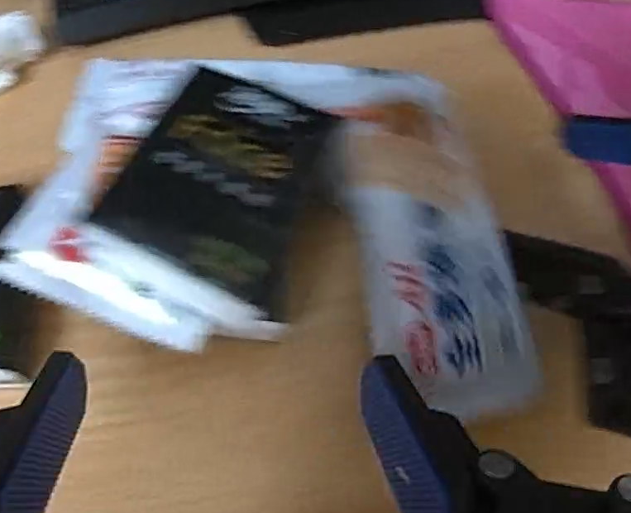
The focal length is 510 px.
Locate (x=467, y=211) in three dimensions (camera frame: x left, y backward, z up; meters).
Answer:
(-0.044, -0.142, 0.012)

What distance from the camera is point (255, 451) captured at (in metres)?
0.133

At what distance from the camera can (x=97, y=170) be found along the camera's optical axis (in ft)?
0.448

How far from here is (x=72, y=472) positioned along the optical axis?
122 millimetres

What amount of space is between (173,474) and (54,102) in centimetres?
15.2

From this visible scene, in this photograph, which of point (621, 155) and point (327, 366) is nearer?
point (327, 366)

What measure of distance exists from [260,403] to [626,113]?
0.718ft

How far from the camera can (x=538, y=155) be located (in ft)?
0.643

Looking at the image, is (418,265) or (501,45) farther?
(501,45)

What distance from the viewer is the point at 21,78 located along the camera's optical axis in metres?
0.186

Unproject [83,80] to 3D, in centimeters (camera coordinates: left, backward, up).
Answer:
(9.1, -18.0, 7.1)

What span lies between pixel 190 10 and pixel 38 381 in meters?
0.176

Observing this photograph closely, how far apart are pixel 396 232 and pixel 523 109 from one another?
0.121 meters

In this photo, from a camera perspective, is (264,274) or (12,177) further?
(12,177)

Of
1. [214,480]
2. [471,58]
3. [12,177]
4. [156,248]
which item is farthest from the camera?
[471,58]

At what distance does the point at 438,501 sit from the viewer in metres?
0.074

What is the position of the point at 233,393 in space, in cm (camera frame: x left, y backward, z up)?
(2.2, -14.0, -3.9)

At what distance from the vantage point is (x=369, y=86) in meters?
0.187

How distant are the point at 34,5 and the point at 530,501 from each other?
28.5 cm

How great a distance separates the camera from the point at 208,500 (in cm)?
12.5

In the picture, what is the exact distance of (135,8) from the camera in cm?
19.3

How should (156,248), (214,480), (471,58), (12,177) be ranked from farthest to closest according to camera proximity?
(471,58), (12,177), (214,480), (156,248)

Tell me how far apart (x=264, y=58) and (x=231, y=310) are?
5.32 inches
